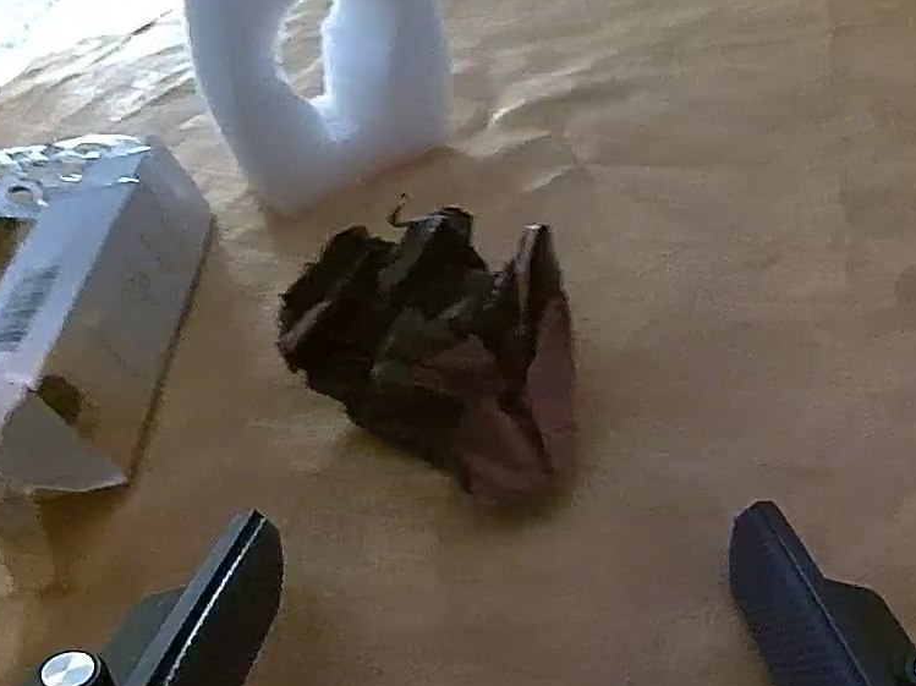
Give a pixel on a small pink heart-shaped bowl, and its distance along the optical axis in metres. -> I can't tell, because I don't see any small pink heart-shaped bowl.
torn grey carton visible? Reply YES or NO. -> YES.
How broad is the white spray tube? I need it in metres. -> No white spray tube in view, so I can't say.
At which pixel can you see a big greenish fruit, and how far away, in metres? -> I'd need a view that shows the big greenish fruit, and this one doesn't.
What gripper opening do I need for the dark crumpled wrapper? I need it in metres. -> I'd estimate 0.058m.
